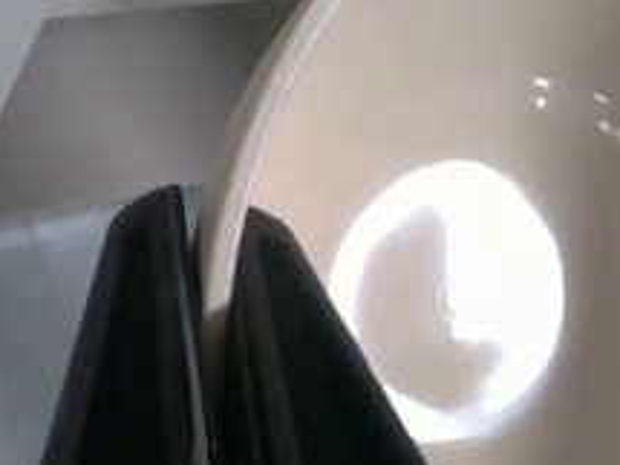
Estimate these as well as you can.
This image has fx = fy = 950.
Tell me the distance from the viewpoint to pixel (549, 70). 182 mm
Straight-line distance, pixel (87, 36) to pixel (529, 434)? 663 mm
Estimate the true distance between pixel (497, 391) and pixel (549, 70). 61 mm
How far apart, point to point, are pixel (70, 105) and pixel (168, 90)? 93 mm
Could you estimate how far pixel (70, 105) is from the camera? 750 mm
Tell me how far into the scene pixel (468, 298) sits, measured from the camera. 188 mm
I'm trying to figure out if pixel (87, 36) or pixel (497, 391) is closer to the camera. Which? Pixel (497, 391)
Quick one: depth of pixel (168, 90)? 807 mm
